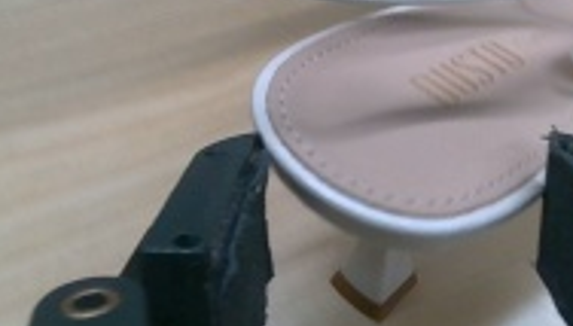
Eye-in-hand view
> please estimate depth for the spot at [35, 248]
About 17.6cm.
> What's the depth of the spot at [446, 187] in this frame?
About 10.4cm.
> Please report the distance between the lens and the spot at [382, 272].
About 15.1cm.
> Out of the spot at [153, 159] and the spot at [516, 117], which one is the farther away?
The spot at [153, 159].
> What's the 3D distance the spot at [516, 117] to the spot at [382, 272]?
About 4.8cm.
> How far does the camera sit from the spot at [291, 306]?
About 16.2cm.
